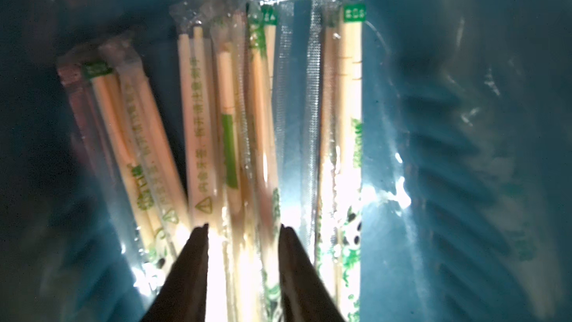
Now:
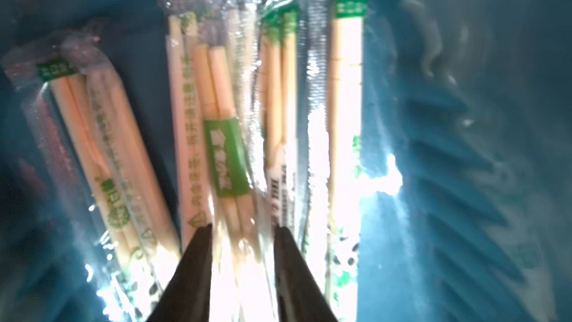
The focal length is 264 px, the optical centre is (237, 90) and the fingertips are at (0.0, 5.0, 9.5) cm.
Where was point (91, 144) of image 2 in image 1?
[123, 133]
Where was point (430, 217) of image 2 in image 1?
[430, 205]
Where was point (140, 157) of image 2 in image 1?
[162, 144]
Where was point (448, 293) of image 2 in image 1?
[448, 277]
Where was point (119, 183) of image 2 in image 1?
[145, 168]
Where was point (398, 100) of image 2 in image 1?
[400, 98]
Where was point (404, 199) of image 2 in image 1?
[406, 188]
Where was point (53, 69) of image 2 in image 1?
[95, 68]
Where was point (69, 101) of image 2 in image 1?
[105, 96]
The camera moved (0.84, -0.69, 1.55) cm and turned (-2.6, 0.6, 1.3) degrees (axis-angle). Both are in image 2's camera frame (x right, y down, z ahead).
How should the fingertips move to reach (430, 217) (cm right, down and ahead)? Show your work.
In image 1: (430, 205)
Lens distortion: small
Without the rotation = (430, 205) rotated by (2.6, -0.6, -1.3) degrees = (425, 186)
Disparity in y = 186 - 217 = -31 px
Pixels from centre = 186 - 90 = 96 px
Depth = (focal length * move down - pixels from centre * move ahead) / disparity = (264 * (-0.69) - 96 * 1.55) / (-31) = (-182.16 - 148.8) / (-31) = -330.96 / (-31) = 10.7 cm
Right of the camera: about 7.9 cm
Down from the camera: about 4.8 cm
From the fingertips = (right, down, depth) - fingertips = (7.9, 4.8, 10.7) - (0.0, 5.0, 9.5) = (7.9, -0.2, 1.2) cm
Would closing now pinch that exact spot? no
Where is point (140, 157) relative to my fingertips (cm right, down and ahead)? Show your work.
In image 1: (162, 144)
Lens distortion: small
Without the rotation = (162, 144) rotated by (2.6, -0.6, -1.3) degrees = (161, 133)
Disparity in y = 133 - 157 = -24 px
Pixels from centre = 133 - 90 = 43 px
Depth = (focal length * move down - pixels from centre * move ahead) / disparity = (264 * (-0.69) - 43 * 1.55) / (-24) = (-182.16 - 66.65) / (-24) = -248.81 / (-24) = 10.4 cm
Right of the camera: about -3.8 cm
Down from the camera: about 2.4 cm
From the fingertips = (right, down, depth) - fingertips = (-3.8, 2.4, 10.4) - (0.0, 5.0, 9.5) = (-3.8, -2.6, 0.9) cm
Would closing now pinch that exact spot? no
